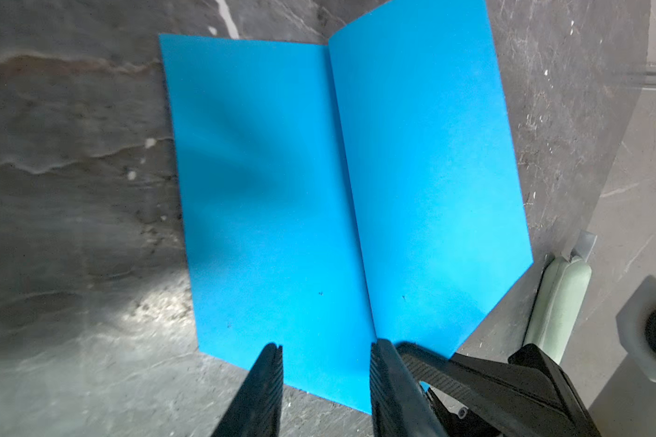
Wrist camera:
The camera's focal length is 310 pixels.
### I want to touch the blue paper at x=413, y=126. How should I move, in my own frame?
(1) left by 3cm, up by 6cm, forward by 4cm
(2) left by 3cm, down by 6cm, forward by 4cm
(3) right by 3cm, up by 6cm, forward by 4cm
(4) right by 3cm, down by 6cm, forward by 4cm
(3)

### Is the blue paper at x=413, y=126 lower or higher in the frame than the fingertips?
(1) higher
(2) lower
(1)

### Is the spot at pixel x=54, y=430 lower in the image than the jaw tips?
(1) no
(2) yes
(2)

